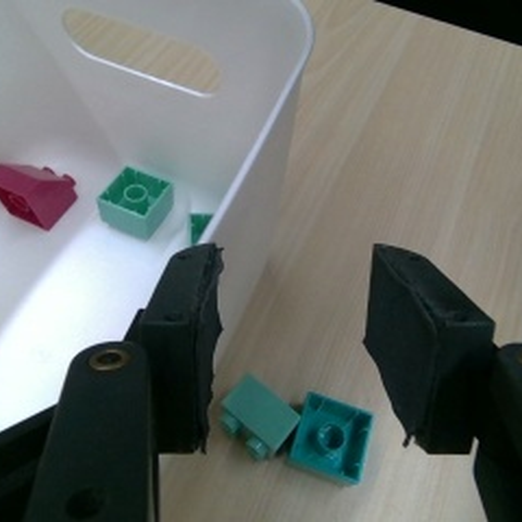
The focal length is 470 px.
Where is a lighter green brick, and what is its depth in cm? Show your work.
Position in the image: (259, 416)
Endpoints: (229, 394), (284, 441)
Size in the image = √((284 − 229)² + (441 − 394)²) = 72 px
True size ≈ 3.1 cm
Distance from the camera = focal length × true size / size in the image = 470 × 3.1 / 72 = 20.2 cm
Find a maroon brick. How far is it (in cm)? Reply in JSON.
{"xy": [29, 194], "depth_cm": 25.6}
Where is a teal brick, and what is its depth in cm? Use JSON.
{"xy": [329, 436], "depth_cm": 22.1}
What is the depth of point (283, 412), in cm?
20.8
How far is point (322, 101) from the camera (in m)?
0.352
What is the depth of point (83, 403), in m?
0.061
